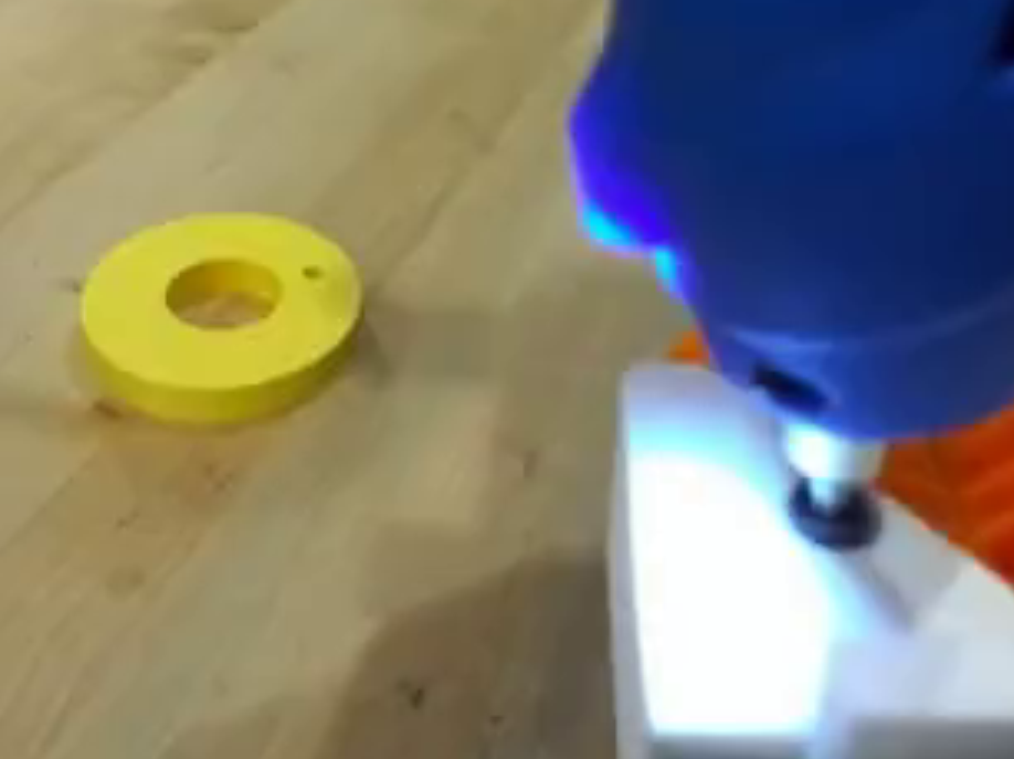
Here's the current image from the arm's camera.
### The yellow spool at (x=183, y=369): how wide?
My estimate is 8.5 cm.

